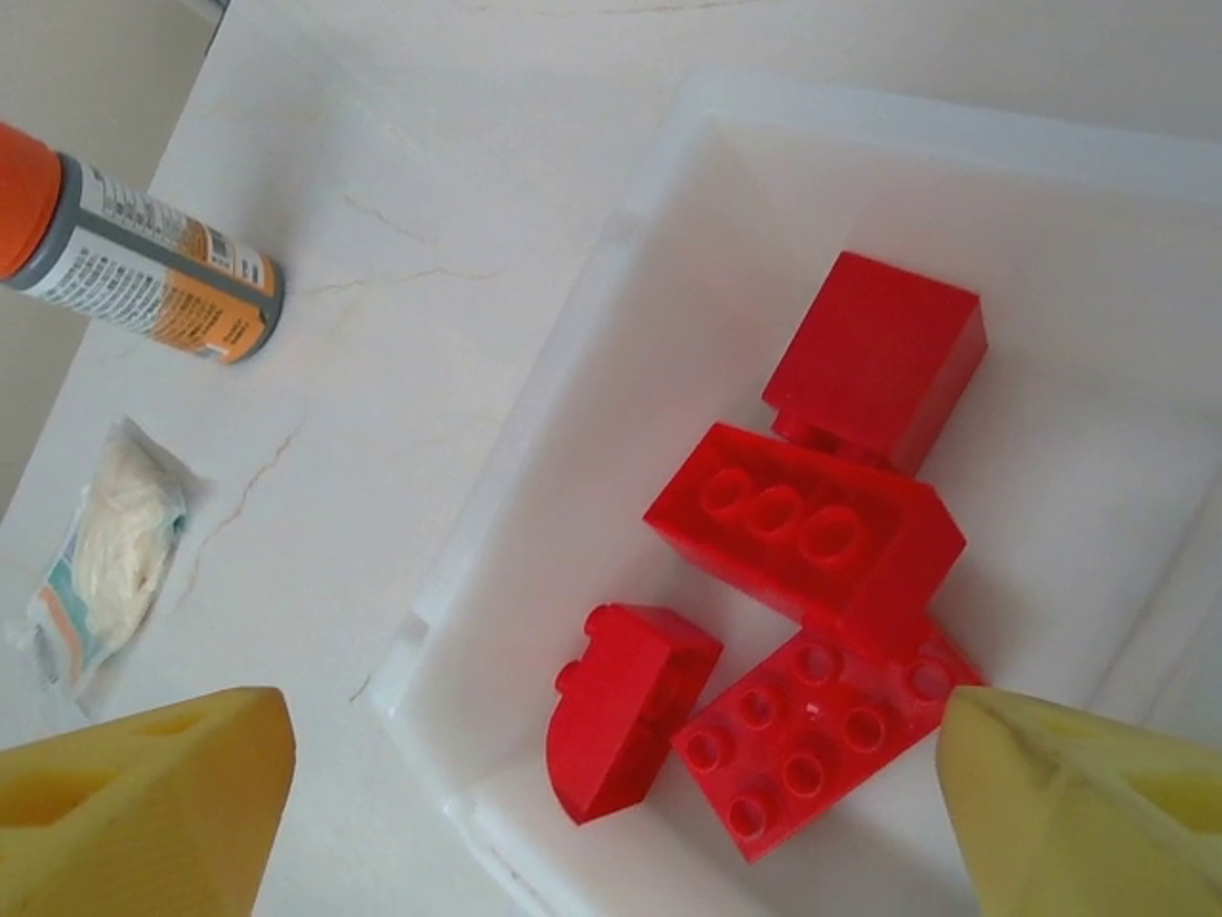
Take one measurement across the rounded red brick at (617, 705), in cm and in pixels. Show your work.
Real size ≈ 5.3 cm
Edge pixels: (563, 807), (669, 610)
Apparent size = √((669 - 563)² + (807 - 610)²) = 224 px
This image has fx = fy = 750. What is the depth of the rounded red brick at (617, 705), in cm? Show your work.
Distance = focal length · real size / apparent size = 750 · 5.3 / 224 = 17.7 cm
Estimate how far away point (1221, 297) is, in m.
0.12
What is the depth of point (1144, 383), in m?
0.15
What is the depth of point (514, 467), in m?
0.15
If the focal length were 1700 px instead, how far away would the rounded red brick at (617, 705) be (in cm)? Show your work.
Distance = focal length · real size / apparent size = 1700 · 5.3 / 224 = 40.2 cm
